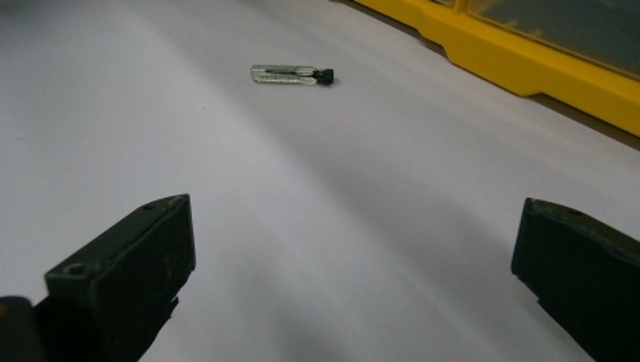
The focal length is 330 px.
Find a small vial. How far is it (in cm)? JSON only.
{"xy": [283, 74], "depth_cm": 20.5}
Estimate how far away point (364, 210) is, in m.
0.149
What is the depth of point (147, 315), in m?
0.066
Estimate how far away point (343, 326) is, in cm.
12.0
